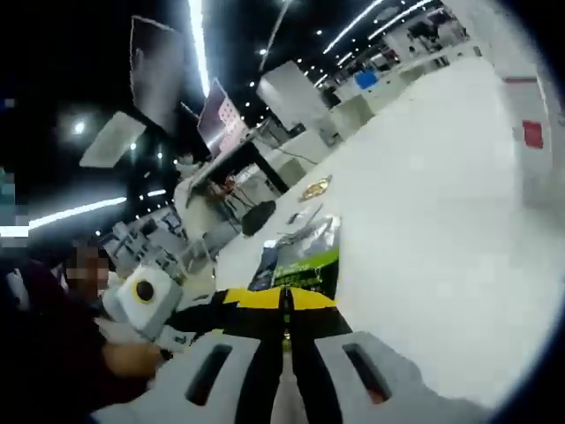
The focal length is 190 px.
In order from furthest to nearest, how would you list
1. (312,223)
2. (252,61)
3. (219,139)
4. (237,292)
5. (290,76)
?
(290,76), (252,61), (219,139), (312,223), (237,292)

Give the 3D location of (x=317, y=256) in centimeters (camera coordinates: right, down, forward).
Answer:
(3.2, 5.1, 18.8)

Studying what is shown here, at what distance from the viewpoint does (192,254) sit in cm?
149.5

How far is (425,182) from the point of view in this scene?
0.16 m

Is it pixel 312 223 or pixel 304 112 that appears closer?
pixel 312 223

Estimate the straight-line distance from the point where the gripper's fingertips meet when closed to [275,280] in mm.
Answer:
78

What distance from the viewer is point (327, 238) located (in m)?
0.21

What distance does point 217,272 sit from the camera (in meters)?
0.33

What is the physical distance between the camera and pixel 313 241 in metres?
0.22

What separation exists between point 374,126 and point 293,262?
443 mm

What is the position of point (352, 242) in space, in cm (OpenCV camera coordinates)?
(6.5, 3.4, 17.3)

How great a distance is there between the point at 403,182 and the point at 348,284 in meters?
0.14

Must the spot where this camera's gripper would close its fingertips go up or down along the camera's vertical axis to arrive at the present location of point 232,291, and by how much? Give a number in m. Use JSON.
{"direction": "down", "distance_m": 0.027}

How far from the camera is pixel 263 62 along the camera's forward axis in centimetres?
338.7

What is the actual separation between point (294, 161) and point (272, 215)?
5.328 feet

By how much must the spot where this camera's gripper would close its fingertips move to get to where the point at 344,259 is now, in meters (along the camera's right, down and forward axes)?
(0.043, -0.008, 0.034)

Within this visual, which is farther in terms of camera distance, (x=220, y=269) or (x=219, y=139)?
(x=219, y=139)

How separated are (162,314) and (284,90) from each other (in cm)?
491.5

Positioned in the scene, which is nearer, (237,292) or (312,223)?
(237,292)

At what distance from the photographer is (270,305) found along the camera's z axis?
0.09 metres

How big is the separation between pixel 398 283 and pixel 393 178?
5.93 inches

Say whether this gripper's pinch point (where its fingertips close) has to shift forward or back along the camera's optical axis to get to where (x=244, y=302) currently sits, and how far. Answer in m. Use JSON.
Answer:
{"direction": "back", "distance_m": 0.037}

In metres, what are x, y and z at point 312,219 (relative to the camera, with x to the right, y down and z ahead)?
(0.038, 0.017, 0.263)

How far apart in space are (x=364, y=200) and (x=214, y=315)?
0.21 meters

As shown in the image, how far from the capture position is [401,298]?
0.09 m

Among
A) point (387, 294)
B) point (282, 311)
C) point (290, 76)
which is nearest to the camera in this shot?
point (282, 311)

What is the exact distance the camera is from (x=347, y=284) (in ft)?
0.44
